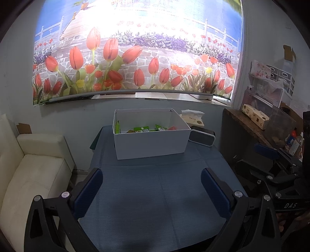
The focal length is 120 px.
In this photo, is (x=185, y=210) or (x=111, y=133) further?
(x=111, y=133)

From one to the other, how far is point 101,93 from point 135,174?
46.6cm

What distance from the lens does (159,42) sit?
1.616 ft

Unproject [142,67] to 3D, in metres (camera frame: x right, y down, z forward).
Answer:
(-0.054, -0.356, 0.565)

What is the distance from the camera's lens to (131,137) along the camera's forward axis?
39.3 cm

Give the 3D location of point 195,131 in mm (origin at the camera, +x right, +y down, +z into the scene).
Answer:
(201, -11, 544)

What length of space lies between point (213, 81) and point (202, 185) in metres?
0.692

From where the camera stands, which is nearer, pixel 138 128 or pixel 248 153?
pixel 138 128

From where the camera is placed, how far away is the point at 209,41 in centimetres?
51.2

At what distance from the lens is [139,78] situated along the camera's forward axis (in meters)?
0.598

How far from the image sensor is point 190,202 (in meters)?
0.312

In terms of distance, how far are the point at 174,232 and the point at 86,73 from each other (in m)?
0.764

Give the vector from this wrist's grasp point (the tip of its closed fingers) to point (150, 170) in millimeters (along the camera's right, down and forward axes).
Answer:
(-10, 94, 284)

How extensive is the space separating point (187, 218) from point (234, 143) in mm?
1093

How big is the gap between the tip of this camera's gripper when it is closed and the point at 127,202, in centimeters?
24.6

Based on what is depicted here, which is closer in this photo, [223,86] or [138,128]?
[138,128]

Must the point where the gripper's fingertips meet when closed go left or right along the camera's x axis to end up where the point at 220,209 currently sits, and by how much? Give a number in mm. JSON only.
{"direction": "right", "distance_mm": 47}

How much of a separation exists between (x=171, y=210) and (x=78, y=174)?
3.466ft

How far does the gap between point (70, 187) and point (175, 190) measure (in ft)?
3.289

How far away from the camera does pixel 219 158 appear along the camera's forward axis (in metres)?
0.482

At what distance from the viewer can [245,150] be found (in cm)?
115.4

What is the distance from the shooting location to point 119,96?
2.224 ft

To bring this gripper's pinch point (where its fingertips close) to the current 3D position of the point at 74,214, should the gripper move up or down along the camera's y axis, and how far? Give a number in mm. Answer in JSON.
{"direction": "down", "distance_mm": 18}

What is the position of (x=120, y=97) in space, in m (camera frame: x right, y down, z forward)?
(-0.191, -0.214, 0.663)

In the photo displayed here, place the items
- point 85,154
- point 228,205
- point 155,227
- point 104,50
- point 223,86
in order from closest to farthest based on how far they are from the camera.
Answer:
point 228,205 < point 155,227 < point 104,50 < point 223,86 < point 85,154

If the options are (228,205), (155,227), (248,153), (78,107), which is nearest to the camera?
(228,205)

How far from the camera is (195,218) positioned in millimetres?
265
